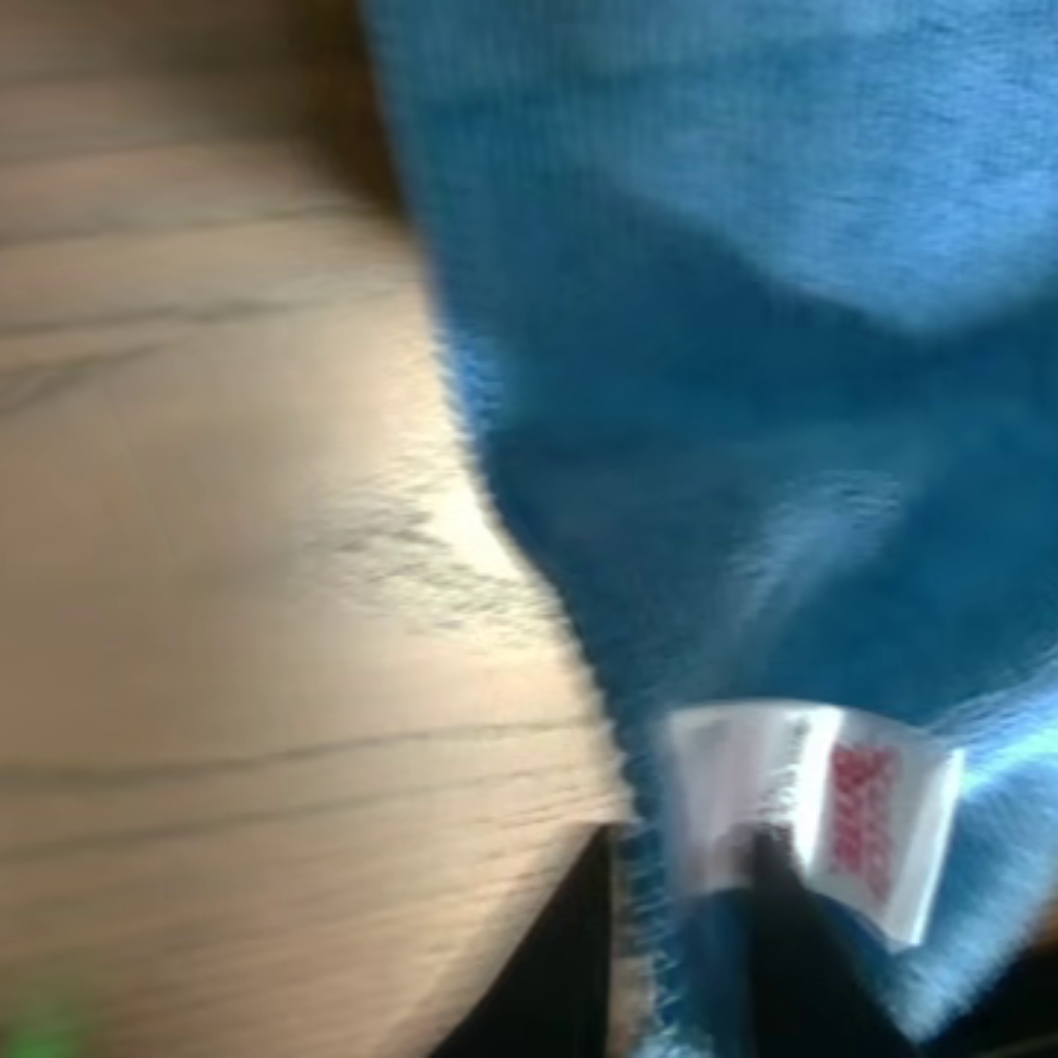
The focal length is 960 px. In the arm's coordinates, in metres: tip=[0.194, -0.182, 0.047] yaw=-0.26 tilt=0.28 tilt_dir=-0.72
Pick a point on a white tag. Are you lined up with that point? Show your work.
White tag: at (836, 812)
Going straight down, the gripper lands at: (567, 539)
Gap right in the image: about 0.019 m
Gap up in the image: about 0.004 m
Image right, in the arm's axes = (cos(yaw), sin(yaw)) = (cos(-0.26), sin(-0.26)) = (0.966, -0.257)
Image up, in the arm's axes = (-sin(yaw), cos(yaw)) = (0.257, 0.966)
Move = gap right * image right + gap up * image up = 0.019 * (0.966, -0.257) + 0.004 * (0.257, 0.966) = (0.019, -0.001) m
Goal = tip + move = (0.194, -0.182) + (0.019, -0.001) = (0.213, -0.183) m
Distance to move = sqrt(0.019^2 + (-0.001)^2) = 0.019 m
Lined up (within 0.02 m)? 0.019 < 0.02, so yes
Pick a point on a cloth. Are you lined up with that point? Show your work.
Cloth: at (1012, 321)
Going straight down, the gripper lands at: (567, 539)
Gap right in the image: about 0.064 m
Gap up in the image: about 0.032 m
Image right, in the arm's axes = (cos(yaw), sin(yaw)) = (cos(-0.26), sin(-0.26)) = (0.966, -0.257)
Image up, in the arm's axes = (-sin(yaw), cos(yaw)) = (0.257, 0.966)
Move = gap right * image right + gap up * image up = 0.064 * (0.966, -0.257) + 0.032 * (0.257, 0.966) = (0.070, 0.014) m
Goal = tip + move = (0.194, -0.182) + (0.070, 0.014) = (0.264, -0.168) m
Distance to move = sqrt(0.070^2 + 0.014^2) = 0.071 m
Lined up (within 0.02 m)? 0.071 >= 0.02, so no
